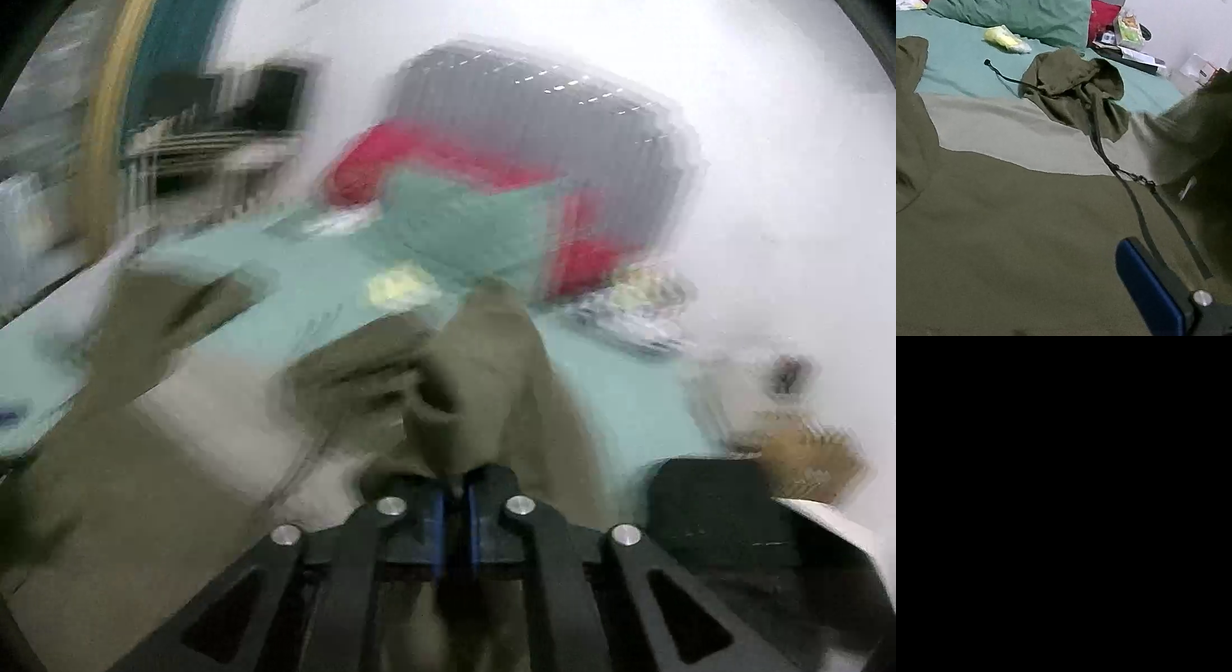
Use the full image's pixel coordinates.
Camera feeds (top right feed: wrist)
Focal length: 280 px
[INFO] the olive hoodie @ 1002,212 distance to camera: 0.24 m
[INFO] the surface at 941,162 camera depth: 0.24 m
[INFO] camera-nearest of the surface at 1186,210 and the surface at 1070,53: the surface at 1186,210
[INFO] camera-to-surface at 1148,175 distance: 0.44 m
